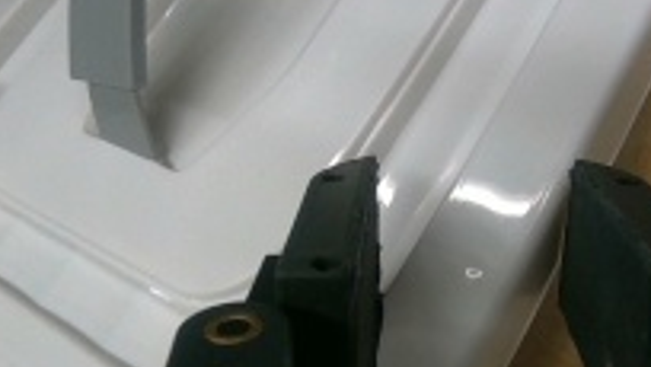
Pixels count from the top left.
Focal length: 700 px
- What distance is the spot at pixel [59, 349] from the camera at?
A. 14.3 centimeters
B. 9.1 centimeters
C. 5.8 centimeters
D. 3.7 centimeters
- A
- What's the length of the vector from the spot at pixel [151, 103] to the spot at pixel [438, 154]?
A. 32.7 centimeters
B. 13.8 centimeters
C. 9.0 centimeters
D. 21.3 centimeters
- C
- Measure the straight-line distance from the spot at pixel [154, 231] to the spot at pixel [547, 234].
A. 18.2 centimeters
B. 9.1 centimeters
- B
- More than 17 centimeters between the camera and the spot at pixel [438, 154]?
A. No
B. Yes
- A
- Tell me the distance between the spot at pixel [429, 138] and the spot at pixel [59, 349].
A. 32.9 centimeters
B. 16.6 centimeters
C. 65.3 centimeters
D. 8.4 centimeters
- D
- What's the camera depth reading for the spot at pixel [307, 65]?
A. 17.2 centimeters
B. 32.6 centimeters
C. 4.8 centimeters
D. 9.1 centimeters
- A
- Estimate how far from the lens the spot at pixel [154, 231] is.
A. 4.6 centimeters
B. 2.5 centimeters
C. 8.6 centimeters
D. 16.0 centimeters
- D
- what is distance of the spot at pixel [547, 234] to the camera
A. 28.9 centimeters
B. 17.5 centimeters
C. 10.6 centimeters
- C
